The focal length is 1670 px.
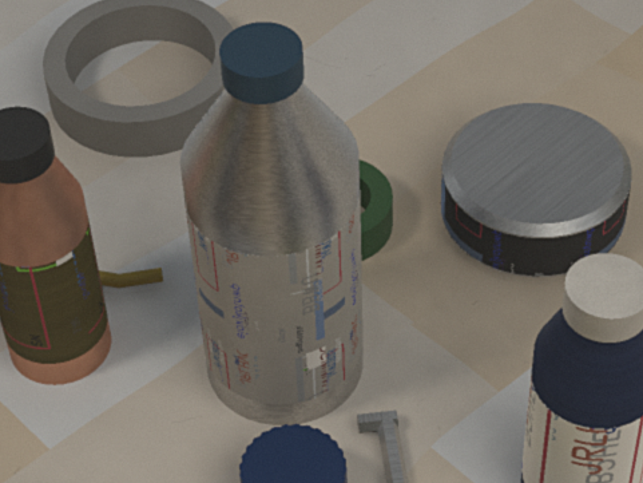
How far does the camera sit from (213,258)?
25.20 inches

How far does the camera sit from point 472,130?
77.2 cm

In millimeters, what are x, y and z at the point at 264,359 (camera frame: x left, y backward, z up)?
(23, -673, -48)

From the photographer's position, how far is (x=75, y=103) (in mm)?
809

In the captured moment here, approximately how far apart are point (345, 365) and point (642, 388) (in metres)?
0.143

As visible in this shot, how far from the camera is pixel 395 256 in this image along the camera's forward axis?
2.521 feet

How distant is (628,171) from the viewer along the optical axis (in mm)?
755

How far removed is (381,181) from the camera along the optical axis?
0.774 m

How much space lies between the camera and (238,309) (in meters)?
0.654

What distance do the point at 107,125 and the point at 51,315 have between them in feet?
0.469

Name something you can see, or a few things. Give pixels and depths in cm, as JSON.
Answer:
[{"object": "bottle", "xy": [274, 236], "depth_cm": 61.8}, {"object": "can", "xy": [535, 189], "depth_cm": 74.6}]

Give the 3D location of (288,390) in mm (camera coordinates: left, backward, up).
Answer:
(14, -688, -61)

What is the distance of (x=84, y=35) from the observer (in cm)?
85.2

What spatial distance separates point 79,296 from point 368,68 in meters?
0.234
